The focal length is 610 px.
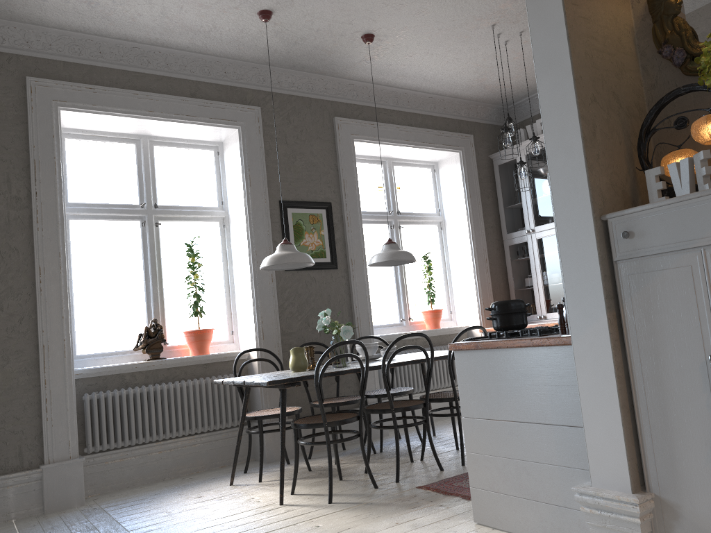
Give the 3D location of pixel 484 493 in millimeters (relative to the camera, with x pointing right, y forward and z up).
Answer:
(477, 2850, -1054)

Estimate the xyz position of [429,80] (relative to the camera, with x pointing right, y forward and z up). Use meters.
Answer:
(0.46, 5.98, 1.81)

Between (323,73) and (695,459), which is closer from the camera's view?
(695,459)

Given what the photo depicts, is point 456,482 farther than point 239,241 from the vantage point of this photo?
No

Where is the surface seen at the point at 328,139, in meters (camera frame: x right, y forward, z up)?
(-0.50, 5.71, 1.18)

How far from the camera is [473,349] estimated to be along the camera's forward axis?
2.87 m

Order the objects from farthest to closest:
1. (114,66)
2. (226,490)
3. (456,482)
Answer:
(114,66)
(226,490)
(456,482)

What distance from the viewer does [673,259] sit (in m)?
2.07

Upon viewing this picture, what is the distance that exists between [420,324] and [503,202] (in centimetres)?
163

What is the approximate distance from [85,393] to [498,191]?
451cm

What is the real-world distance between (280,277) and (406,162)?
223 cm

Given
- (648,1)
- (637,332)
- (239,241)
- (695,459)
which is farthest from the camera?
(239,241)

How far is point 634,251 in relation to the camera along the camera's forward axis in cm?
218

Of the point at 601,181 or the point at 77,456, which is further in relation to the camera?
the point at 77,456

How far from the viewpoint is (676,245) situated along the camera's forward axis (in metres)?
2.05

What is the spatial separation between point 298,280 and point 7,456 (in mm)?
2433

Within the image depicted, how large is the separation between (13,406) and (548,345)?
348 cm

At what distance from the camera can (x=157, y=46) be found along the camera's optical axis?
4730mm

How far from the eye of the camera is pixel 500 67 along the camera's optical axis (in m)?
5.84

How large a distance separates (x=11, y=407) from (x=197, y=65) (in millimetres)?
2911

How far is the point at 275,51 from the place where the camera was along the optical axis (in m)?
5.03

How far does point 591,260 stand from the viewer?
2283 millimetres

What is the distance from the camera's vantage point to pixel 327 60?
5292 mm
